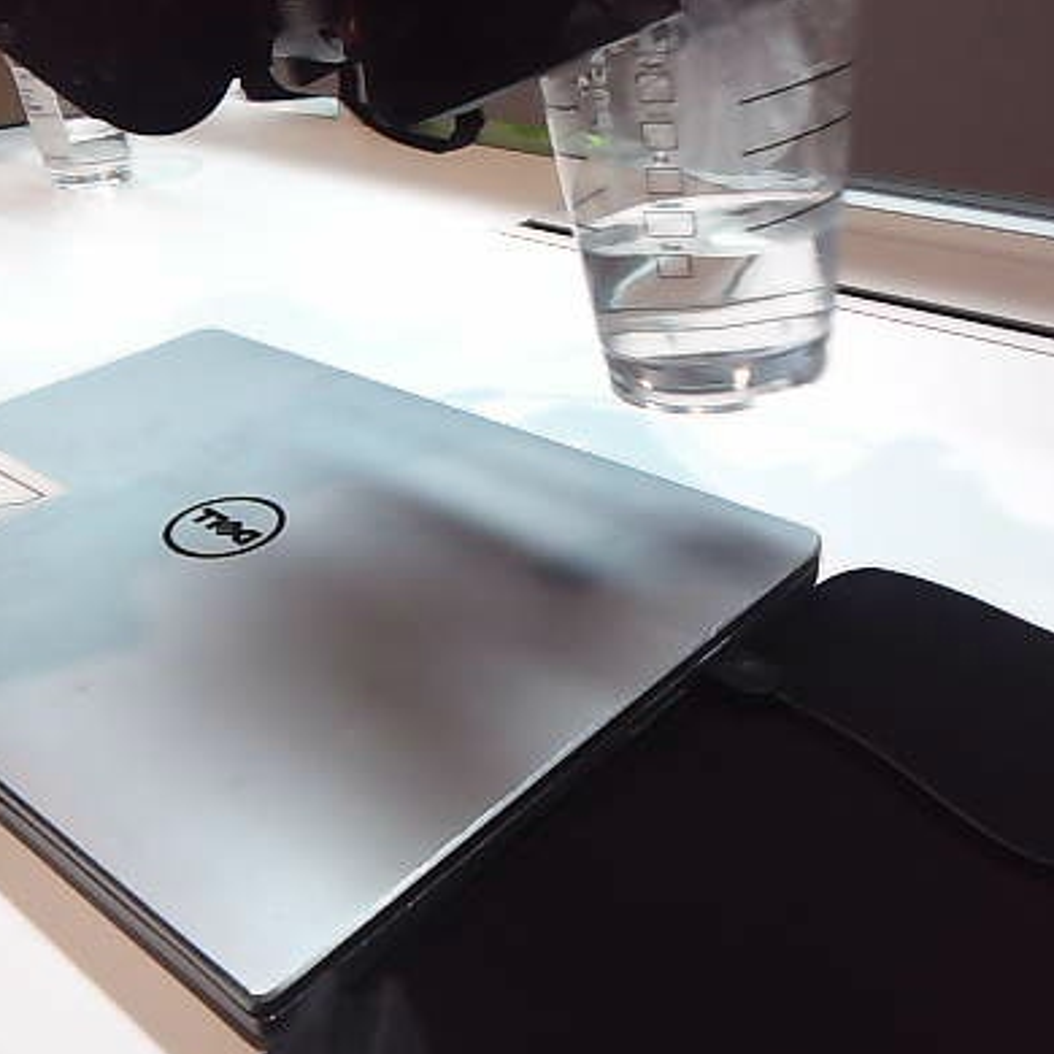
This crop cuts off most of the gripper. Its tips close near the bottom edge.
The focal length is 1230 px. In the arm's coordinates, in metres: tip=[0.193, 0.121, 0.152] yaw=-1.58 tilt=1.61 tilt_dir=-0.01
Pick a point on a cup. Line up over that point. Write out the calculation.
Cup: at (698, 131)
Going straight down, the gripper lands: below the picture
Gap right in the picture ≈ 0.058 m
Gap up in the picture ≈ 0.249 m
Picture right, in the arm's axes = (cos(yaw), sin(yaw)) = (cos(-1.58), sin(-1.58)) = (-0.009, -1.000)
Picture up, in the arm's axes = (-sin(yaw), cos(yaw)) = (1.000, -0.009)
Move = gap right × picture right + gap up × picture up = 0.058 × (-0.009, -1.000) + 0.249 × (1.000, -0.009) = (0.248, -0.060) m
New position = tip + move = (0.193, 0.121) + (0.248, -0.060) = (0.441, 0.061) m
Distance to move = √(0.248² + (-0.060)²) = 0.255 m
Already lined up (within 0.02 m)? 0.255 ≥ 0.02, so no
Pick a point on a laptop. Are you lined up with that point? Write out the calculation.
Laptop: at (260, 625)
Going straight down, the gripper lands: below the picture
Gap right in the picture ≈ -0.063 m
Gap up in the picture ≈ 0.234 m
Picture right, in the arm's axes = (cos(yaw), sin(yaw)) = (cos(-1.58), sin(-1.58)) = (-0.009, -1.000)
Picture up, in the arm's axes = (-sin(yaw), cos(yaw)) = (1.000, -0.009)
Move = gap right × picture right + gap up × picture up = -0.063 × (-0.009, -1.000) + 0.234 × (1.000, -0.009) = (0.235, 0.061) m
New position = tip + move = (0.193, 0.121) + (0.235, 0.061) = (0.428, 0.182) m
Distance to move = √(0.235² + 0.061²) = 0.243 m
Lined up (within 0.02 m)? 0.243 ≥ 0.02, so no
